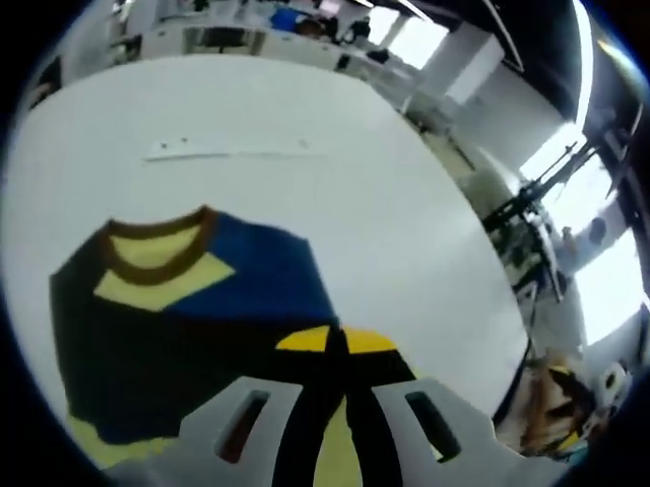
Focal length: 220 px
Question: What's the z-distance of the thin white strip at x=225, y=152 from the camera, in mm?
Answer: 262 millimeters

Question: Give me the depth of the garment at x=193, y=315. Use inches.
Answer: 5.9 inches

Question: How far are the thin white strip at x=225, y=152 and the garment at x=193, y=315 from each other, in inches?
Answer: 8.7 inches

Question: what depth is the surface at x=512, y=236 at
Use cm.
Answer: 148.1 centimeters

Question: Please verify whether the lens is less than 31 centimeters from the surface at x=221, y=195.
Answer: Yes

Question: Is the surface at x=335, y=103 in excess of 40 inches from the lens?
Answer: No

